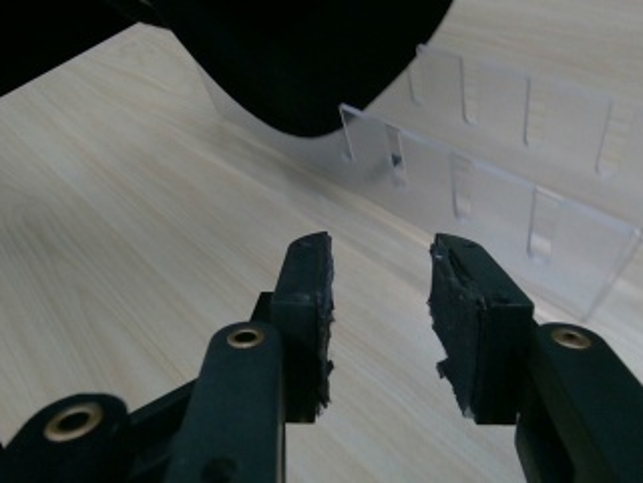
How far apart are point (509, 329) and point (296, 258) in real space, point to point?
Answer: 1.7 in
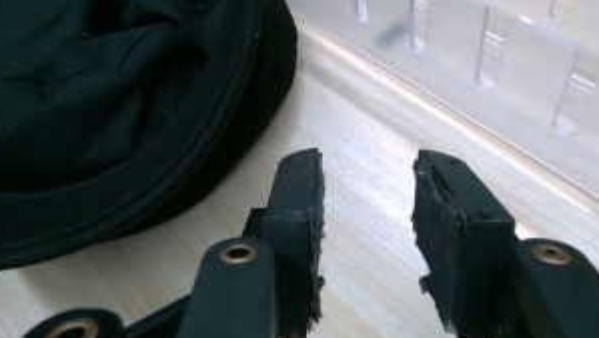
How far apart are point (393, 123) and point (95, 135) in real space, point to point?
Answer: 5.5 in
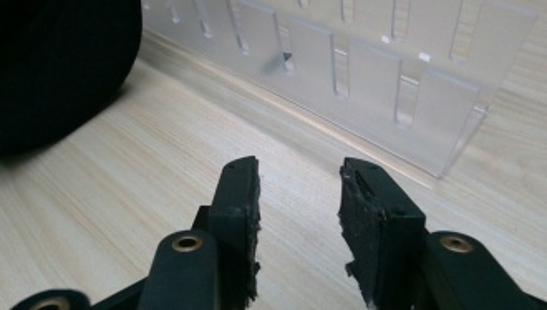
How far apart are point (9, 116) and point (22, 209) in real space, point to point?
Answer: 2.4 in
